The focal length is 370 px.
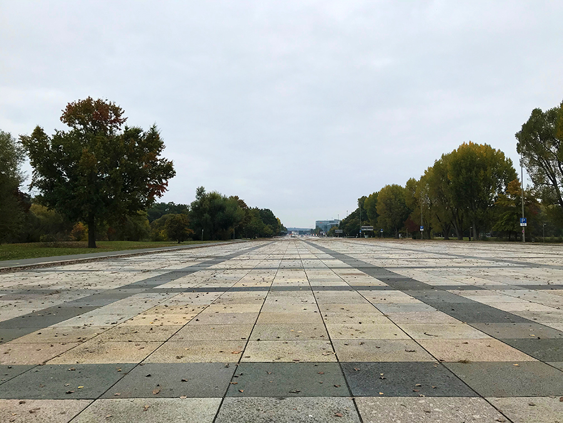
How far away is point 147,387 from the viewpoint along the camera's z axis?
392 centimetres

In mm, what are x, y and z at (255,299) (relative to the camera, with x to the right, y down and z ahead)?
(-626, 2113, 9023)

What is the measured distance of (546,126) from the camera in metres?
49.6

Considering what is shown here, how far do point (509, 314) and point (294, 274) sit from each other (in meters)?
8.28

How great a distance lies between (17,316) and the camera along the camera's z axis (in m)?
7.58

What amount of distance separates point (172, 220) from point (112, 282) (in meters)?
50.5

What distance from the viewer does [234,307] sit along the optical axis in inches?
319

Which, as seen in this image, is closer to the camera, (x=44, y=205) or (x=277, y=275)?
(x=277, y=275)

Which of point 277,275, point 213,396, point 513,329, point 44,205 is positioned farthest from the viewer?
point 44,205

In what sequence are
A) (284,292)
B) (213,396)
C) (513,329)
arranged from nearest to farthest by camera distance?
(213,396) < (513,329) < (284,292)

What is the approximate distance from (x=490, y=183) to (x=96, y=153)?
56547 millimetres

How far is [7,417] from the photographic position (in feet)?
11.0

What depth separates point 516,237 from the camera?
200ft

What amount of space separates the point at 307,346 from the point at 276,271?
10.3m

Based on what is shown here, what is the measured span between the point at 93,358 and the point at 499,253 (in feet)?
90.3

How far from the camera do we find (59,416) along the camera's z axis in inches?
132

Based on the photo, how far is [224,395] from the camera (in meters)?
3.71

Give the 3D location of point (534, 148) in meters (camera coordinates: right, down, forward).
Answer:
(34.00, -8.49, 50.25)

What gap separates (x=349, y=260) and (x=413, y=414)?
18365 mm

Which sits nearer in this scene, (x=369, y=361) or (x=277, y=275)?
(x=369, y=361)

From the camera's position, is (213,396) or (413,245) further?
(413,245)

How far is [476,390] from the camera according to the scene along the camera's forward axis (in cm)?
376

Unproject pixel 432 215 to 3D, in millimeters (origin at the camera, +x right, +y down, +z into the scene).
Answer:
(30728, 891, 76062)
